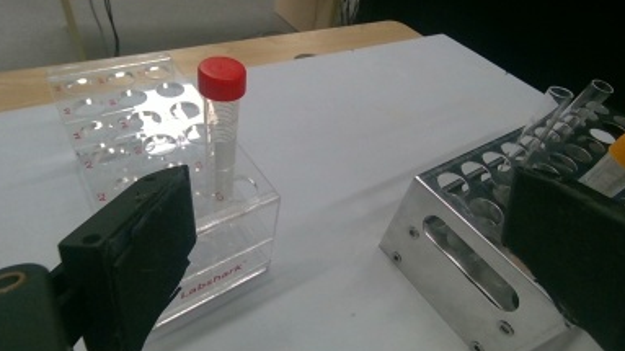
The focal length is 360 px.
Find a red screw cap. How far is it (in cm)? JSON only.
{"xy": [221, 79], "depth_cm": 14.9}
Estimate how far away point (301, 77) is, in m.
0.405
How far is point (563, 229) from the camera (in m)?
0.078
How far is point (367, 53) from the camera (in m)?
0.480
